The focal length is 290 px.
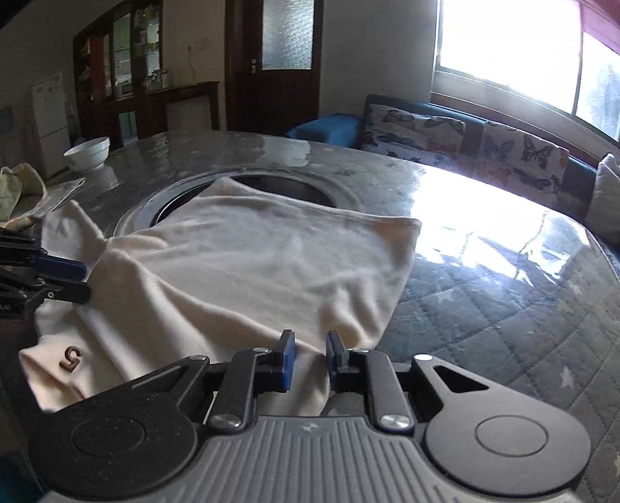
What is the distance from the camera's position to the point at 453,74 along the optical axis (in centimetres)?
178.7

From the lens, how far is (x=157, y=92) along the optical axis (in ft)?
5.351

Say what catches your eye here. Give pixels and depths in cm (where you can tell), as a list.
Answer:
- white bowl (87,153): 48.2 cm
- crumpled greenish cloth (16,190)

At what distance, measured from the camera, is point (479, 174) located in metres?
1.435

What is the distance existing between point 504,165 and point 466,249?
5.057 feet

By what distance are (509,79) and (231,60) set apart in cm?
241.7

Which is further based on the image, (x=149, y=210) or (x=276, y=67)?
(x=276, y=67)

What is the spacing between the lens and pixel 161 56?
2004 millimetres

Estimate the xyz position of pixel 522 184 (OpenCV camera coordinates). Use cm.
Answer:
(125.6, -49.4, 131.0)

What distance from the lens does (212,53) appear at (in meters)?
1.873

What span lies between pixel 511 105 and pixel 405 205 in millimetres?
2397

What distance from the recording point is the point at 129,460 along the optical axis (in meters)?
0.036

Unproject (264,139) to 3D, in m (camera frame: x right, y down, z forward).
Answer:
(-0.107, -0.305, 0.631)

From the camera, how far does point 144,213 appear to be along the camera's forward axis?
1.144 ft

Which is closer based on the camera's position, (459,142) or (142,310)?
(142,310)

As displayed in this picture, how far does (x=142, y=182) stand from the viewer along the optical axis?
431 mm

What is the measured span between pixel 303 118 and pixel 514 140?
1.602 meters

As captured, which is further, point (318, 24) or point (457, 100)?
point (457, 100)
